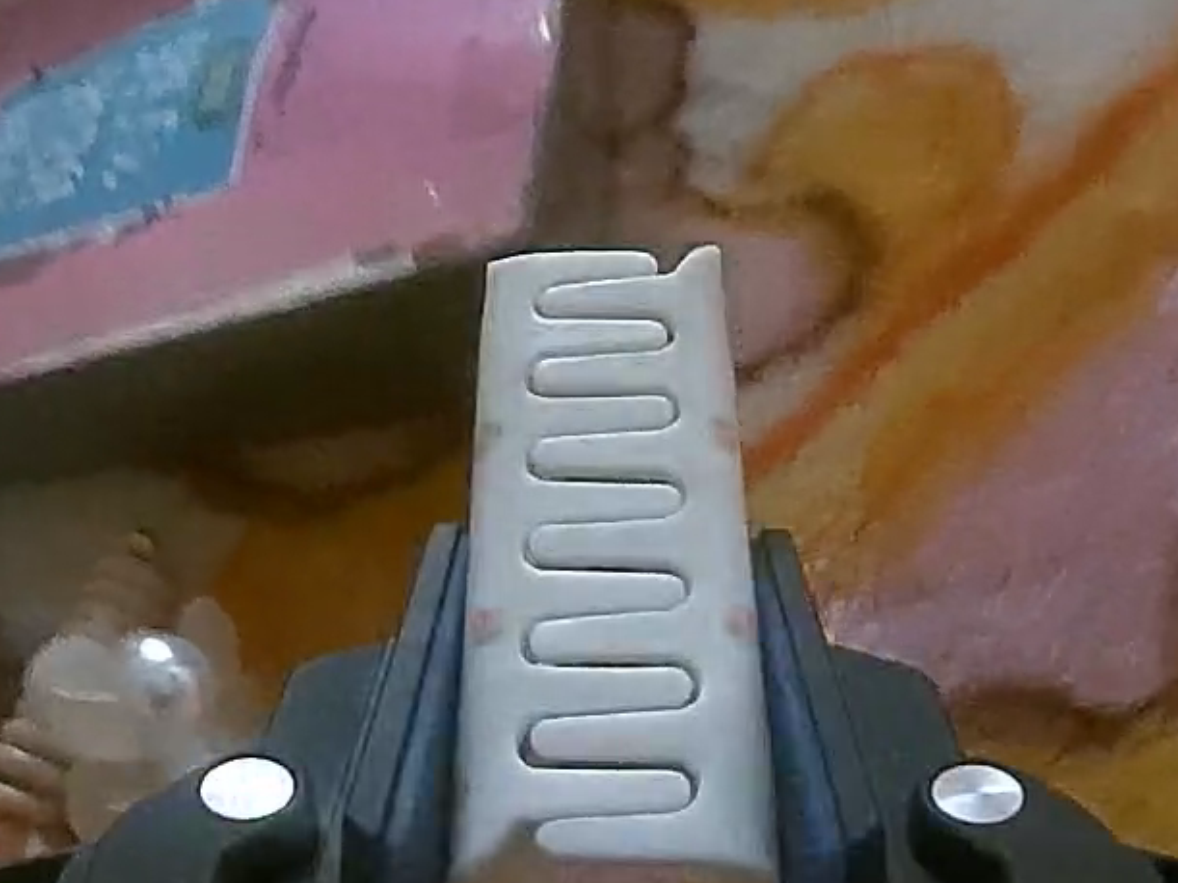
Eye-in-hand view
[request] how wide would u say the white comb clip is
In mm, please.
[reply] The white comb clip: about 25 mm.
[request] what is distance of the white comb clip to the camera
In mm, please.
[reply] I'd estimate 92 mm.
